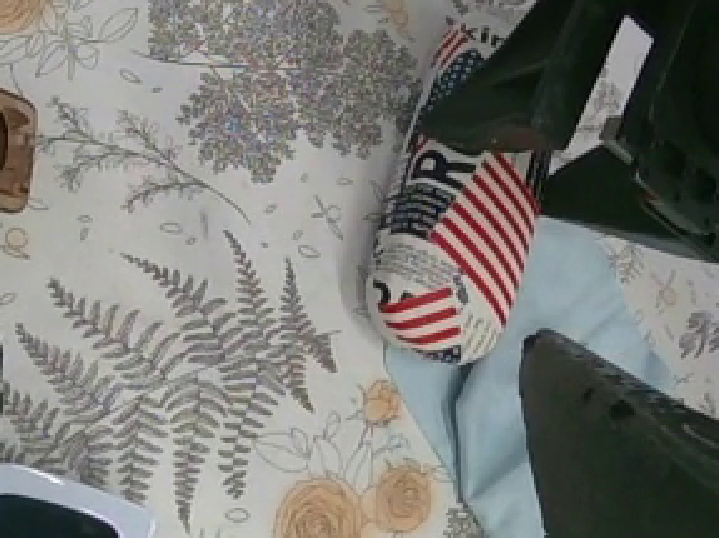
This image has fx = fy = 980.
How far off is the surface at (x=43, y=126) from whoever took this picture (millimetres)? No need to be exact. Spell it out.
Three hundred thirty-nine millimetres.

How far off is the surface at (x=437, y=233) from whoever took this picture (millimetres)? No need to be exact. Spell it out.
Three hundred eighty-six millimetres.

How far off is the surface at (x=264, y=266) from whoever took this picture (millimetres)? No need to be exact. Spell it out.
Three hundred eighty-two millimetres.

